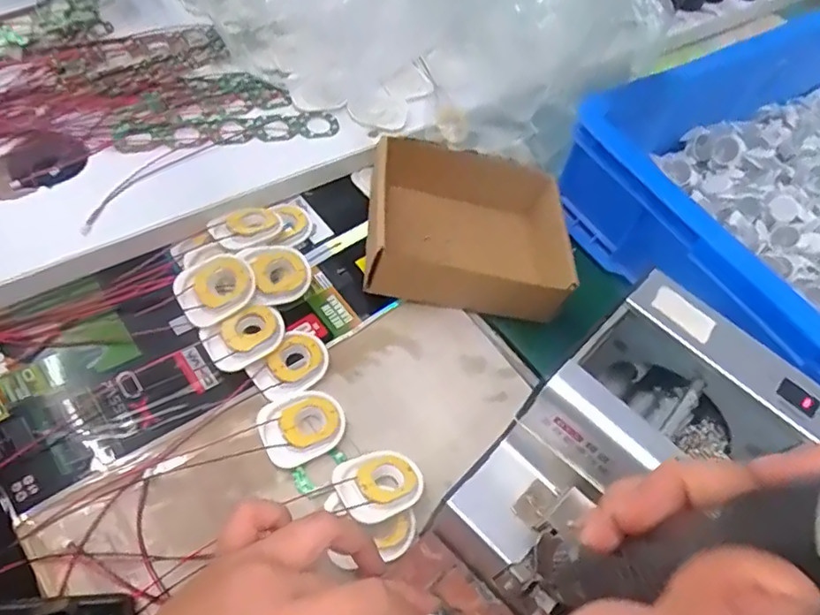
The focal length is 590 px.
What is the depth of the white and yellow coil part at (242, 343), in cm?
43.9
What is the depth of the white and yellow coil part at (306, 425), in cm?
41.2
